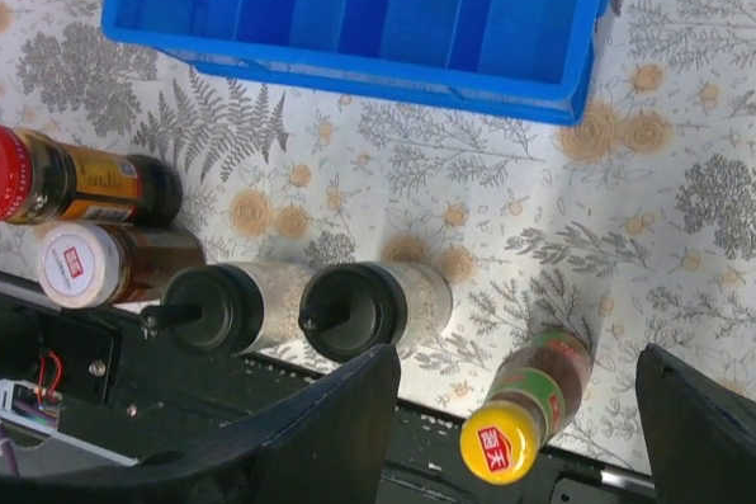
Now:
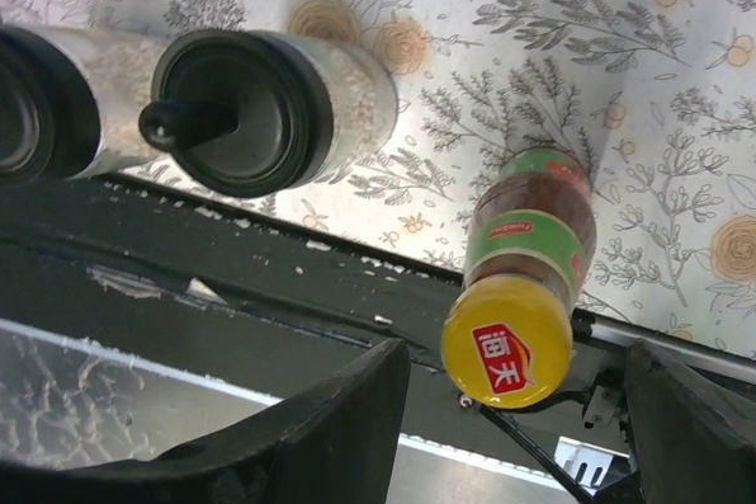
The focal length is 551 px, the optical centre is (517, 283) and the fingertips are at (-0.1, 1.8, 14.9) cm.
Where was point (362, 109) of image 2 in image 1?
[426, 306]
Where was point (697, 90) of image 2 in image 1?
[664, 287]
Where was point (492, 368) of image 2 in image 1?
[489, 455]
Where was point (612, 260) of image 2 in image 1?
[613, 417]
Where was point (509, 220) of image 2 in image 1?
[512, 375]
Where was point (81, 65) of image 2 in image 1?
[258, 284]
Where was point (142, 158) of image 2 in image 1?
[276, 341]
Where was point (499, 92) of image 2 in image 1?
[522, 292]
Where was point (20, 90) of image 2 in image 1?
[227, 301]
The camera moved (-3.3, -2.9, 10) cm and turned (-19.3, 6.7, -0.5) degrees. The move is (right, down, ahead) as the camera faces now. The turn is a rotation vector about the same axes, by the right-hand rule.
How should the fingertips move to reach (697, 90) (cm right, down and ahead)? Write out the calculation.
In image 1: (664, 287)
Lens distortion: small
Without the rotation = (664, 287) rotated by (19.3, -6.7, 0.5) degrees = (603, 98)
Parallax in x = 603 - 697 = -94 px
Pixels from centre = 603 - 517 = 86 px
Depth = (focal length * move right - pixels from centre * move ahead) / parallax = (551 * (-3.3) - 86 * 10) / (-94) = (-1818.3 - 860) / (-94) = -2678.3 / (-94) = 28.5 cm
Right of the camera = (x - centre x) * depth / focal length = (697 - 517) * 28.5 / 551 = 9.3 cm
Down from the camera = (y - centre y) * depth / focal length = (90 - 283) * 28.5 / 551 = -10.0 cm
Offset = (right, down, depth) - fingertips = (9.3, -10.0, 28.5) - (-0.1, 1.8, 14.9) = (9.4, -11.8, 13.6) cm
Between the fingers? no
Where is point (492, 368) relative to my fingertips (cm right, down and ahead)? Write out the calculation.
In image 1: (489, 455)
Lens distortion: small
Without the rotation = (489, 455) rotated by (19.3, -6.7, 0.5) degrees = (425, 264)
Parallax in y = 264 - 368 = -104 px
Pixels from centre = 264 - 283 = -19 px
Depth = (focal length * move down - pixels from centre * move ahead) / parallax = (551 * (-2.9) - (-19) * 10) / (-104) = (-1597.9 - (-190)) / (-104) = -1407.9 / (-104) = 13.5 cm
Right of the camera = (x - centre x) * depth / focal length = (492 - 517) * 13.5 / 551 = -0.6 cm
Down from the camera = (y - centre y) * depth / focal length = (368 - 283) * 13.5 / 551 = 2.1 cm
Offset = (right, down, depth) - fingertips = (-0.6, 2.1, 13.5) - (-0.1, 1.8, 14.9) = (-0.5, 0.3, -1.4) cm
Between the fingers? yes
